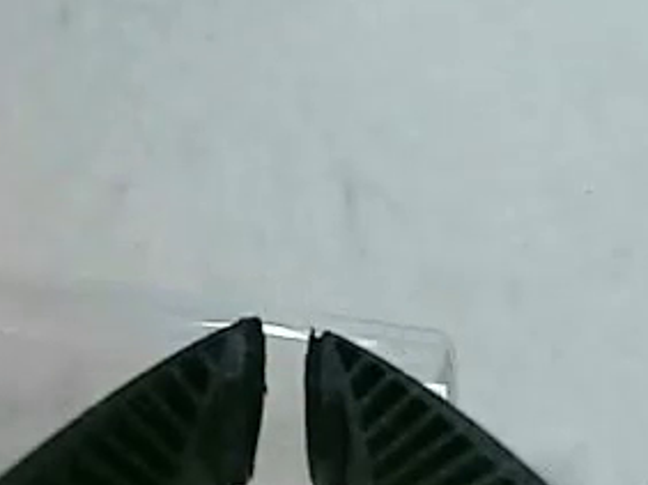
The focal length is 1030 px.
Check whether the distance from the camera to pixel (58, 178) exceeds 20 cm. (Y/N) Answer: Y
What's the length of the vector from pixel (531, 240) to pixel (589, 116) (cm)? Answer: It comes to 5.0 cm.
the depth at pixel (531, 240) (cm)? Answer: Close to 25.5 cm.
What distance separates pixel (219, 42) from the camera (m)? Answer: I'd estimate 0.286 m.
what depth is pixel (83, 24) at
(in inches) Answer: It's roughly 11.2 in from the lens.
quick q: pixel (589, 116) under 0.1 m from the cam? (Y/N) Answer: N
